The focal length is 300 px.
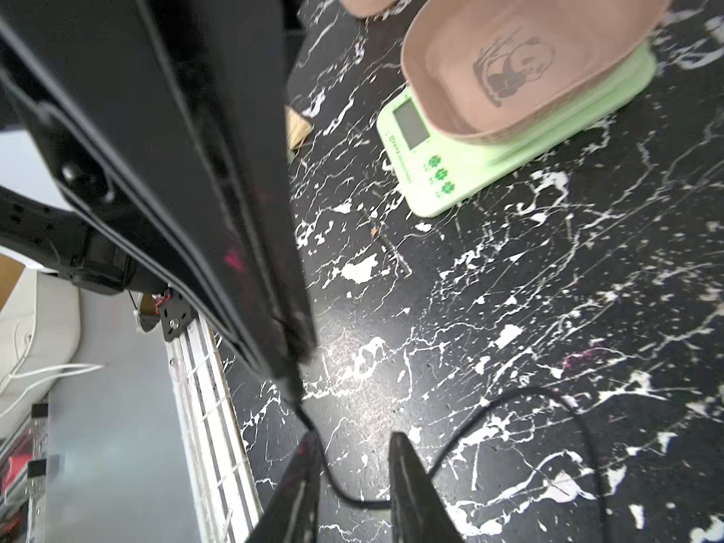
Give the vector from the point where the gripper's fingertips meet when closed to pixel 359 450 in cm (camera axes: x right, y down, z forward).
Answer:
(-0.1, 9.6, 17.2)

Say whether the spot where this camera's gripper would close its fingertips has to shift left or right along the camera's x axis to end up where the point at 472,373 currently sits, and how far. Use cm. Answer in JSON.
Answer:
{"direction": "right", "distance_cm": 8.7}

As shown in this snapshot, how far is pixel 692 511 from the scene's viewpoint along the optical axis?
16.7cm

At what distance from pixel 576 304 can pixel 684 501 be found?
4.31 inches

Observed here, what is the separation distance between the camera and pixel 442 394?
244mm

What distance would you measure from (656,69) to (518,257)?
0.154 m

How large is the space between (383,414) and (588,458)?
5.61 inches

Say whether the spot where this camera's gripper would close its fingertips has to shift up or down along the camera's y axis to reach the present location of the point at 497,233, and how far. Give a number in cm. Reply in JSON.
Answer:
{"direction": "up", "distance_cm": 8.0}

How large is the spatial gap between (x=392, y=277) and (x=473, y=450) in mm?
145

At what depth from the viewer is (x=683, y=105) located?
8.32 inches

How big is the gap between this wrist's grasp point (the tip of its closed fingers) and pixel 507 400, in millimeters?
169

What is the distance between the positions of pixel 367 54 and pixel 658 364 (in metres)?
0.398

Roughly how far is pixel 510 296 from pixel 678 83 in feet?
0.570

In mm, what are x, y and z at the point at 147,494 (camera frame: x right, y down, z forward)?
(-291, 281, 399)

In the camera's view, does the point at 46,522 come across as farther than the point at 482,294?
Yes

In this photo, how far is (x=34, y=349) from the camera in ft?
1.798

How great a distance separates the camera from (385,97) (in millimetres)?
347

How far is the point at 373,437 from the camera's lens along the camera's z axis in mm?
263

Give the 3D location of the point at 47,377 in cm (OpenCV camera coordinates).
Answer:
(-63.0, 19.8, 58.8)

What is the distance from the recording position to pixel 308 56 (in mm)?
438

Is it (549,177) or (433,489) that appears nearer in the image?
(433,489)

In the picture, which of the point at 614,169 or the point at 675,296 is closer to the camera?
the point at 675,296

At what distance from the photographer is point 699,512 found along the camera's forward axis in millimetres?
166

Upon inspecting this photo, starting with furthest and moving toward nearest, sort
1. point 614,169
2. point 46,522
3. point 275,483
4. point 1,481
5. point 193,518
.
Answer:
point 1,481
point 46,522
point 193,518
point 275,483
point 614,169

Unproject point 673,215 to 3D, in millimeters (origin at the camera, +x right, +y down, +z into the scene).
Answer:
(200, -34, 200)

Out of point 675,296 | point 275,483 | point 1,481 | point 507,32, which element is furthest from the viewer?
point 1,481

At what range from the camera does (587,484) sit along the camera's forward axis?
0.623ft
